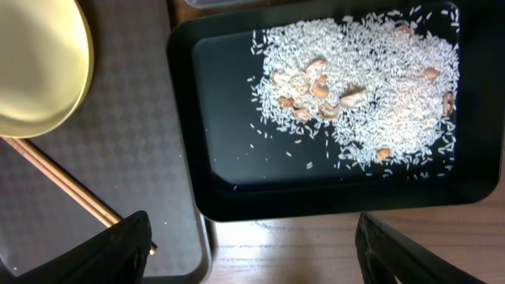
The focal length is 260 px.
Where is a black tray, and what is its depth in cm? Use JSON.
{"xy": [281, 190], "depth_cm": 27.8}
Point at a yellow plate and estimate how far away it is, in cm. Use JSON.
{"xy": [46, 44], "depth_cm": 26.3}
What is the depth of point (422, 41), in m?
0.23
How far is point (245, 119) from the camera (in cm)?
26.3
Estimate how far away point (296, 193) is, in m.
0.28
